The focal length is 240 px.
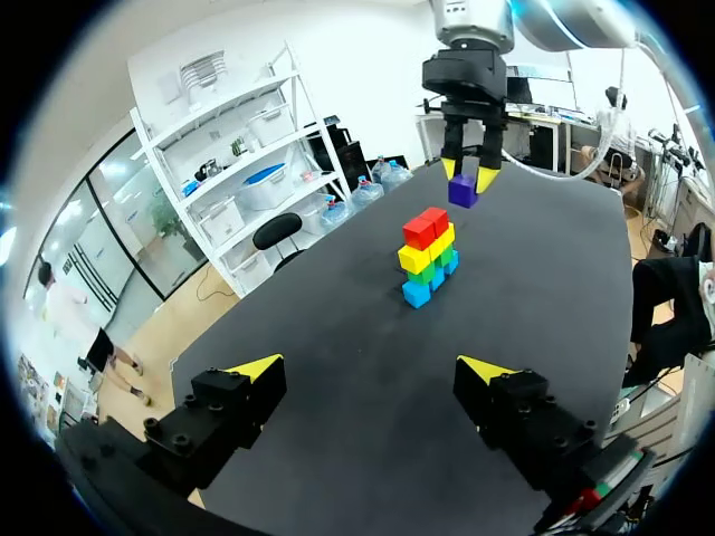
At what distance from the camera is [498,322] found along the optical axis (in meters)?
0.29

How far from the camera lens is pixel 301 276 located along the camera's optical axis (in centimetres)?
50.0

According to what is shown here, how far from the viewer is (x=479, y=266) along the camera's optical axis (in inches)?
14.72

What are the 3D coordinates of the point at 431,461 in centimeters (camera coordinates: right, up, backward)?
(6.8, -20.3, -18.6)

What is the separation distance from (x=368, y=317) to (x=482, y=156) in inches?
11.08

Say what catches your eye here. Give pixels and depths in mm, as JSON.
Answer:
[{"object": "counter", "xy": [334, 334], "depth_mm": 359}]

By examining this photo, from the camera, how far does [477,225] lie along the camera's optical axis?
1.500ft

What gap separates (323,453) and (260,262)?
151.8 cm

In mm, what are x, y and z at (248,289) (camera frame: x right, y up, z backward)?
(-861, -120, -1538)

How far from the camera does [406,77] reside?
84.88 inches

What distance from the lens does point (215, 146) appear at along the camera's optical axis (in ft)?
4.31

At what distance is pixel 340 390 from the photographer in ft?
0.94

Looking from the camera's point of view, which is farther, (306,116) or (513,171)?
(306,116)

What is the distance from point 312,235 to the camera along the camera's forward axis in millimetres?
1755

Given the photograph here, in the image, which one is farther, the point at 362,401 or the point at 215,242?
the point at 215,242

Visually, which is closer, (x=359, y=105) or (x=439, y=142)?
(x=359, y=105)

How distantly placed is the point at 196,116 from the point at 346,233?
55.72 inches

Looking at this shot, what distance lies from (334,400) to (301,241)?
5.285ft
